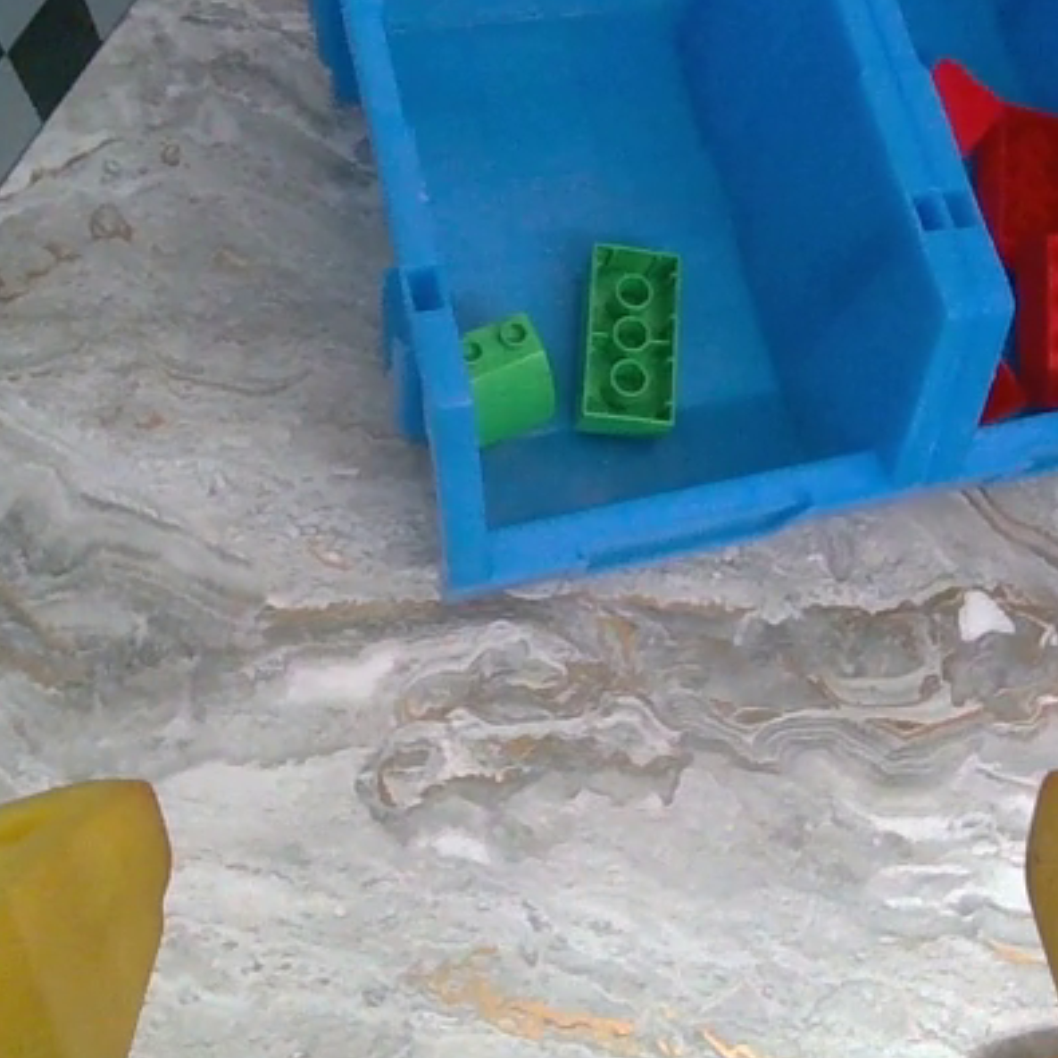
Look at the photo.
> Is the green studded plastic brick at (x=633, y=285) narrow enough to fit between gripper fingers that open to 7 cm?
yes
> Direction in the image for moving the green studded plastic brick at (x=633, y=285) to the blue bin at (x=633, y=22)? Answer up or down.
up
